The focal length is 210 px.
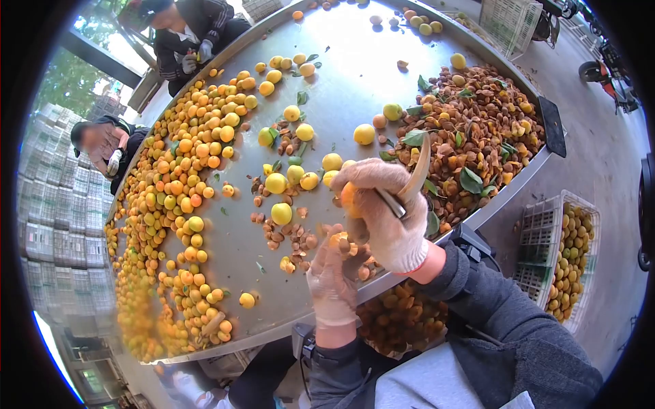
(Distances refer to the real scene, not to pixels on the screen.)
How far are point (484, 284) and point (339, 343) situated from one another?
221mm

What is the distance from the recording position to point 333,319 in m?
0.26

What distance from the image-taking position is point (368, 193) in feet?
0.61

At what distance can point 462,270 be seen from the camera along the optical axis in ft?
0.74

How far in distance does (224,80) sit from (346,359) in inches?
39.30

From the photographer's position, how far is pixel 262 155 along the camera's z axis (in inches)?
20.96

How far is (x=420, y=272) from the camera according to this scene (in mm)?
222

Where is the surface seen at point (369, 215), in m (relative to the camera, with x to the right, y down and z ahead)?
(0.030, 0.008, 0.188)

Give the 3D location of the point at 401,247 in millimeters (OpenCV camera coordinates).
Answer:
(62, 38, 191)

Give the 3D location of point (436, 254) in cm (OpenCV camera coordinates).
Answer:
(11.9, 5.7, 22.6)

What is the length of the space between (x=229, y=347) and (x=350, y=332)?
1.237ft

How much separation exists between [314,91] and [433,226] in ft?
1.51

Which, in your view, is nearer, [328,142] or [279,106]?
[328,142]

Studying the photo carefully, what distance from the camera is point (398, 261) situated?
0.20 m

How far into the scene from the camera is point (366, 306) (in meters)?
0.55

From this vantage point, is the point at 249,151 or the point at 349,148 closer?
the point at 349,148

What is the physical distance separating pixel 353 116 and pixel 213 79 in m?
0.70

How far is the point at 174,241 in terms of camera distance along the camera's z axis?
63.6 centimetres

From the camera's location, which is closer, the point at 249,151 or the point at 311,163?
the point at 311,163

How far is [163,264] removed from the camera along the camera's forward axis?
568 mm

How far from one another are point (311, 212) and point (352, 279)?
0.641ft
